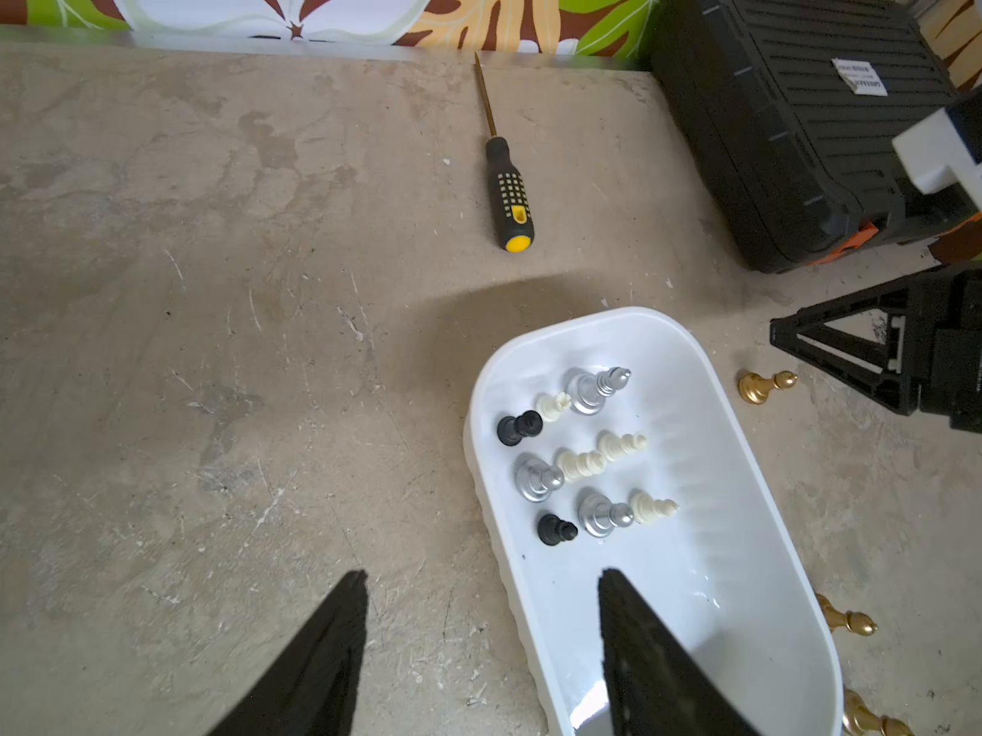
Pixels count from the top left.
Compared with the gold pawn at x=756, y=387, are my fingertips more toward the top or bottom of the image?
bottom
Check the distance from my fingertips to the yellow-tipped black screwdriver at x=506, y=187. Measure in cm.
27 cm
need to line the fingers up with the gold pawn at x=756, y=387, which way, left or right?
right
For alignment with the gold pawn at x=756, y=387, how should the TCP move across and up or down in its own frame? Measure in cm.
right 22 cm / down 8 cm
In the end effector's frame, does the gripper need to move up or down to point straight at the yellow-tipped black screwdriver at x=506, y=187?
up
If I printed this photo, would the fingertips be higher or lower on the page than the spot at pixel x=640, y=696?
higher
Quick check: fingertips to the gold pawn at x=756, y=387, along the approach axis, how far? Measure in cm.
23 cm
